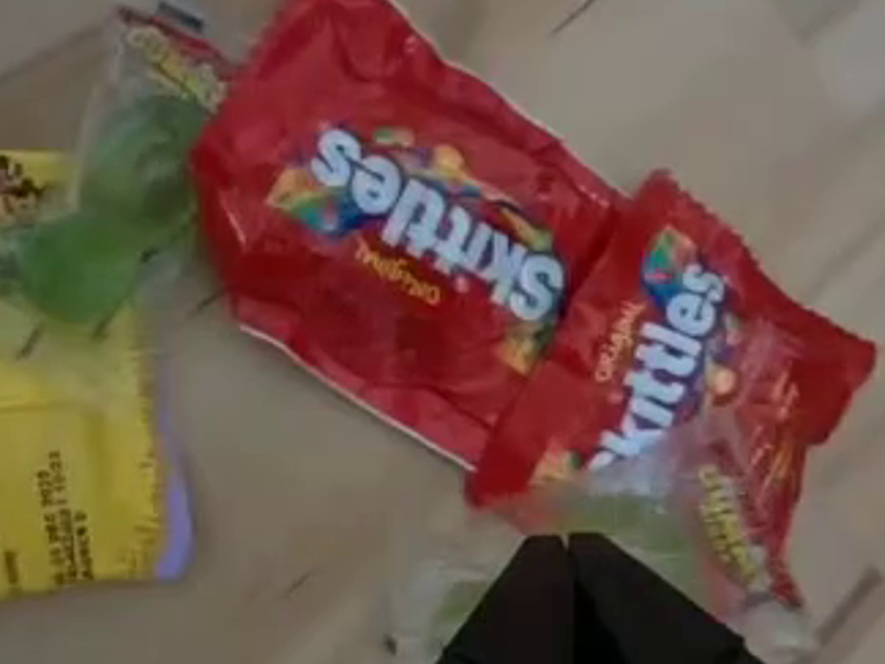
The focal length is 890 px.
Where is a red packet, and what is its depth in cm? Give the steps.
Location: (405, 214)
Edge pixels: (225, 107), (558, 311)
Apparent span = √((558 - 225)² + (311 - 107)²) = 391 px
Real span ≈ 7.6 cm
Distance = focal length × real span / apparent span = 890 × 7.6 / 391 = 17.3 cm
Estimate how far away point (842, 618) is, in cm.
21.0
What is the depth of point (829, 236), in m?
0.21
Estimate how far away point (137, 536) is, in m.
0.16
